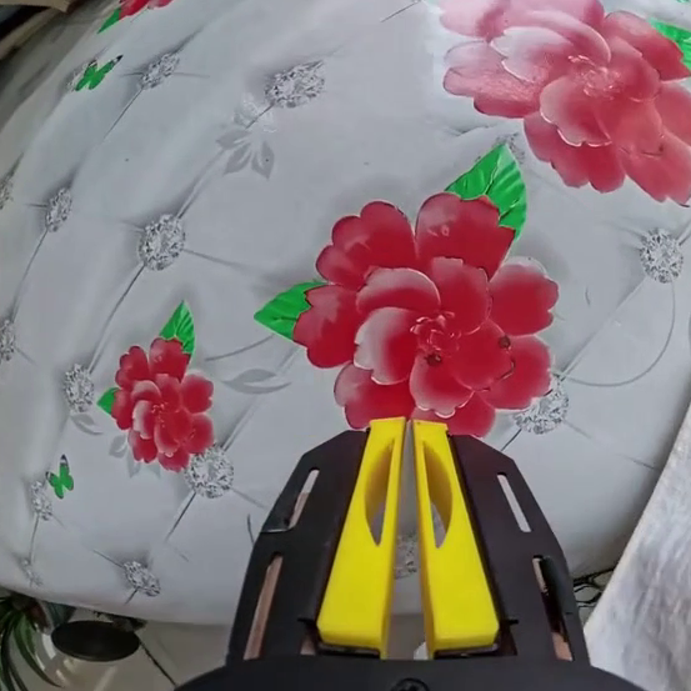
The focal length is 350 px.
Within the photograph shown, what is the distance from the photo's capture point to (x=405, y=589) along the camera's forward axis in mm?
171

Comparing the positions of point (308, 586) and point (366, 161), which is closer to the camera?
point (308, 586)

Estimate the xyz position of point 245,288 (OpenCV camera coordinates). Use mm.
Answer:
(-55, -33, 195)

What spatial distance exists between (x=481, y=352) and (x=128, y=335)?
215mm

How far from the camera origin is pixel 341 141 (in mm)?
182

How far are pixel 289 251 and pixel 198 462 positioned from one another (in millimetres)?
133

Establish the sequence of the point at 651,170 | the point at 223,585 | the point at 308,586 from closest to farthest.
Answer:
the point at 308,586 → the point at 651,170 → the point at 223,585

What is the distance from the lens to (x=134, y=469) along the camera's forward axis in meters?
0.212

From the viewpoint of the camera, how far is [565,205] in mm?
163

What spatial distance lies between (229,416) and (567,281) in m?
0.202

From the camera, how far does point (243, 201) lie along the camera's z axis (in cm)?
19.5

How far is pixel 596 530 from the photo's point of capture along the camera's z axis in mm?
153

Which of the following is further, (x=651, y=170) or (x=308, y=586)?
(x=651, y=170)

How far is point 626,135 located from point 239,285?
246 millimetres

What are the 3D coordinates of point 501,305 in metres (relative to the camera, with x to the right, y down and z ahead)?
(0.079, -0.023, 0.170)

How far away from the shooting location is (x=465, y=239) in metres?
0.173

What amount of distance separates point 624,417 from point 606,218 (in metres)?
0.116

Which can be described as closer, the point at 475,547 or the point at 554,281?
the point at 475,547

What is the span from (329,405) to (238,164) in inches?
5.89

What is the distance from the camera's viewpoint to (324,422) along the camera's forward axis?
18.5cm

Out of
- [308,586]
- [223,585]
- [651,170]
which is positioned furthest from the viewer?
[223,585]

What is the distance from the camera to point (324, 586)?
0.062 metres

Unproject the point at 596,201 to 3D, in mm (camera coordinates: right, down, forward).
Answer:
(133, -89, 159)
